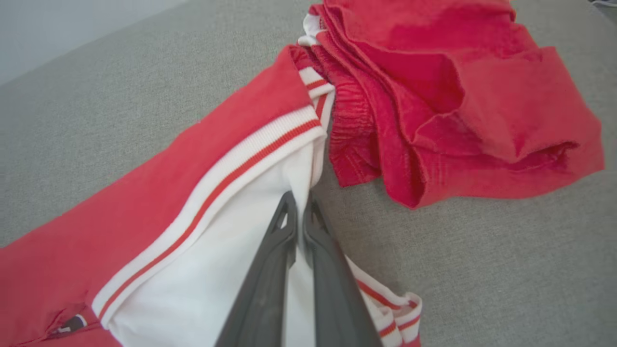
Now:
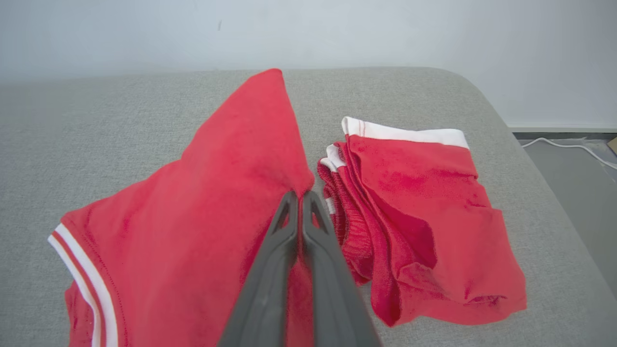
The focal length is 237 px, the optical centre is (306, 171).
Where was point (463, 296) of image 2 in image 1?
[514, 152]
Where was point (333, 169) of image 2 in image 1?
[313, 42]
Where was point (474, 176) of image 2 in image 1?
[510, 14]
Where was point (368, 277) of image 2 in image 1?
[381, 164]
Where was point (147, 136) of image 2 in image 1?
[117, 82]
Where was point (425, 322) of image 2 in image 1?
[466, 207]
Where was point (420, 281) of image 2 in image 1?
[446, 142]
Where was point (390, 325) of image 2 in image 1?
[413, 206]
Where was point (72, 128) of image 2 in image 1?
[50, 99]
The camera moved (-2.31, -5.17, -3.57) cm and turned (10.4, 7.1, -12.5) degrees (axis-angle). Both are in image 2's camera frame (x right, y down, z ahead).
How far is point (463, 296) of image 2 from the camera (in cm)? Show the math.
In image 1: (514, 152)
Lens distortion: small
Corrected for the turn = (514, 152) rotated by (-10.4, -7.1, 12.5) degrees = (465, 234)
Disparity in y = 234 − 296 = -62 px
Pixels from centre = 234 − 171 = 63 px
Depth = (focal length × move down − pixels from centre × move ahead) / disparity = (237 × (-5.17) − 63 × (-3.57)) / (-62) = (-1225.29 − (-224.91)) / (-62) = -1000.38 / (-62) = 16.1 cm
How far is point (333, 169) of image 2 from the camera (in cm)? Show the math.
In image 1: (313, 42)
Lens distortion: small
Corrected for the turn = (313, 42) rotated by (-10.4, -7.1, 12.5) degrees = (306, 94)
Disparity in y = 94 − 169 = -75 px
Pixels from centre = 94 − 171 = -77 px
Depth = (focal length × move down − pixels from centre × move ahead) / disparity = (237 × (-5.17) − (-77) × (-3.57)) / (-75) = (-1225.29 − 274.89) / (-75) = -1500.18 / (-75) = 20.0 cm
